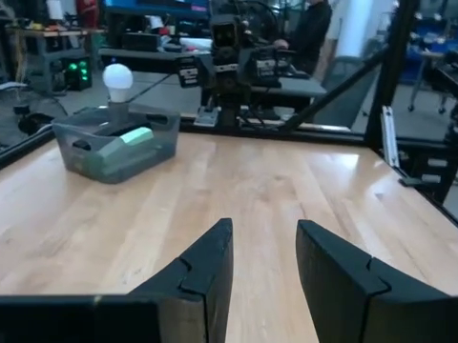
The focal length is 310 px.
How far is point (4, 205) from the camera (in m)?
0.412
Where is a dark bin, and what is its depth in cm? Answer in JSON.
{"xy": [117, 156], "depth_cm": 48.5}
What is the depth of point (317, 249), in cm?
8.5
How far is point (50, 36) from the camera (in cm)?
381.4
